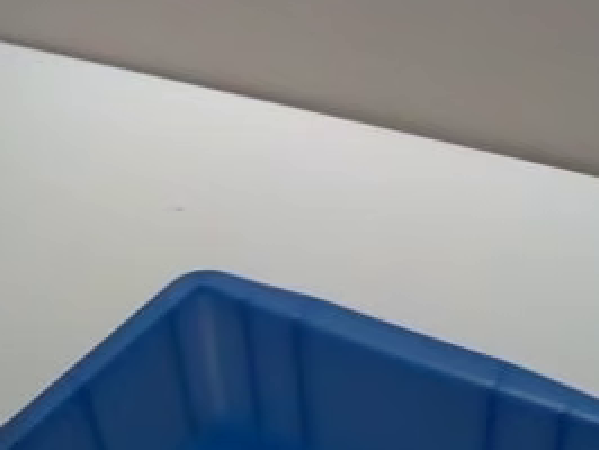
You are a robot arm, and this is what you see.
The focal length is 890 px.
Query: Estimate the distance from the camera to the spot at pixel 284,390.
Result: 13.2 inches
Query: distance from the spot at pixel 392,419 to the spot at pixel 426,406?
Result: 0.7 inches
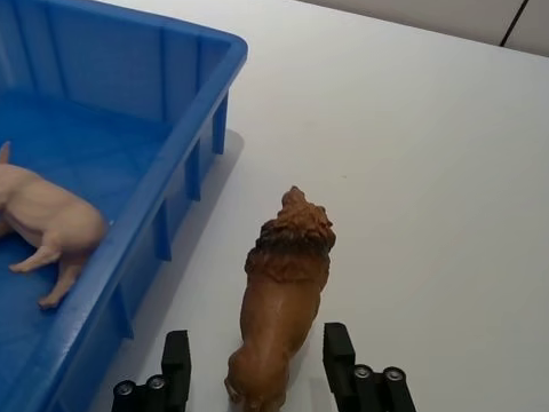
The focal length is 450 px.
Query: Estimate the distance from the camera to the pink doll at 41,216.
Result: 8.0 inches
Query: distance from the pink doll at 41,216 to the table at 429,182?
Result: 9.5 inches
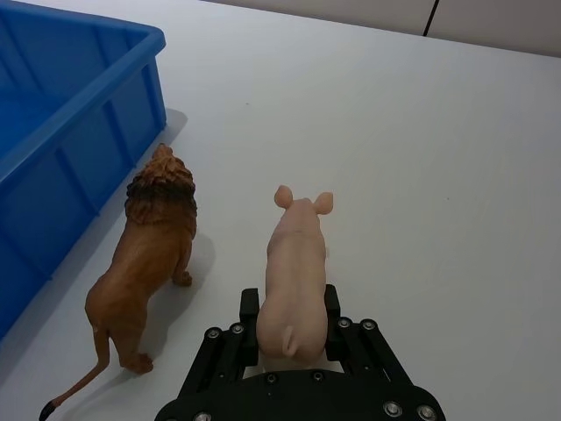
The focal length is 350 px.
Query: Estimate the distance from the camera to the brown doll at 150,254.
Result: 5.8 inches
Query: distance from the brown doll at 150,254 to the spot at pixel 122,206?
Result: 3.8 inches
